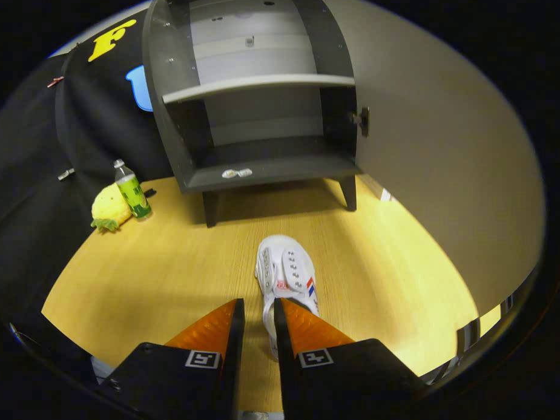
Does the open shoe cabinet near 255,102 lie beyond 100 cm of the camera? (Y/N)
N
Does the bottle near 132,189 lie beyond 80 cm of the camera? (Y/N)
N
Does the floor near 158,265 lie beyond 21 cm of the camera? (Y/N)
Y
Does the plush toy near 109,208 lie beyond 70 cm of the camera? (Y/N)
N
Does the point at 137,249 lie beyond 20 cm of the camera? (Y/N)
Y
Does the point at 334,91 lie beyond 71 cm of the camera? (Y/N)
N
